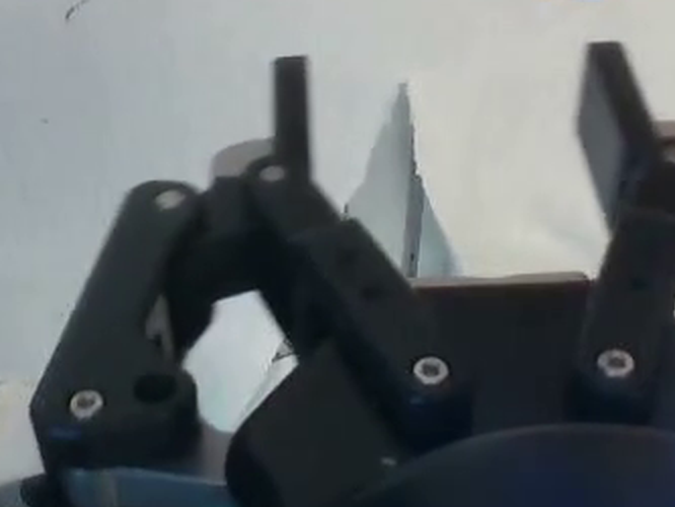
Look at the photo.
A string stretched from the spot at pixel (136, 157) to the spot at pixel (134, 33) would measure 76 millimeters.
Seen from the camera, the spot at pixel (27, 376) lies at a depth of 733 millimeters.
Seen from the camera, the spot at pixel (71, 67) lies at a depth of 560 millimeters.
The distance from the camera to the spot at pixel (493, 171) is 629 millimeters.
